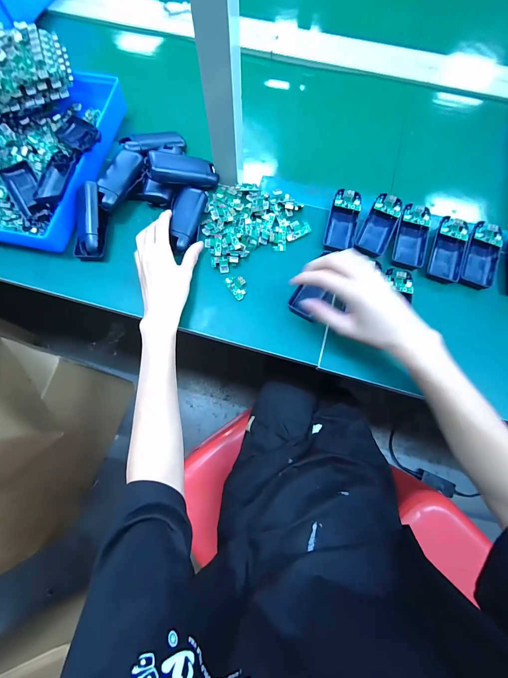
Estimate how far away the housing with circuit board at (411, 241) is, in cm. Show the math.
Opposite edges: (418, 205), (406, 269)
Real size: about 9.6 cm
Apparent size = sqrt((418 - 406)^2 + (269 - 205)^2) = 65 px
Focal length: about 290 px
Depth = focal length * real size / apparent size = 290 * 9.6 / 65 = 42.8 cm
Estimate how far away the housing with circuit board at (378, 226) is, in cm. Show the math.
Opposite edges: (393, 196), (366, 255)
Real size: about 9.9 cm
Apparent size = sqrt((393 - 366)^2 + (255 - 196)^2) = 65 px
Depth = focal length * real size / apparent size = 290 * 9.9 / 65 = 44.2 cm
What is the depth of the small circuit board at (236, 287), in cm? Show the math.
Opposite edges: (238, 275), (238, 301)
Real size: about 3.8 cm
Apparent size = 301 - 275 = 26 px
Depth = focal length * real size / apparent size = 290 * 3.8 / 26 = 42.4 cm
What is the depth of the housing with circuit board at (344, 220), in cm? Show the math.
Opposite edges: (350, 189), (336, 251)
Real size: about 9.5 cm
Apparent size = sqrt((350 - 336)^2 + (251 - 189)^2) = 64 px
Depth = focal length * real size / apparent size = 290 * 9.5 / 64 = 43.0 cm
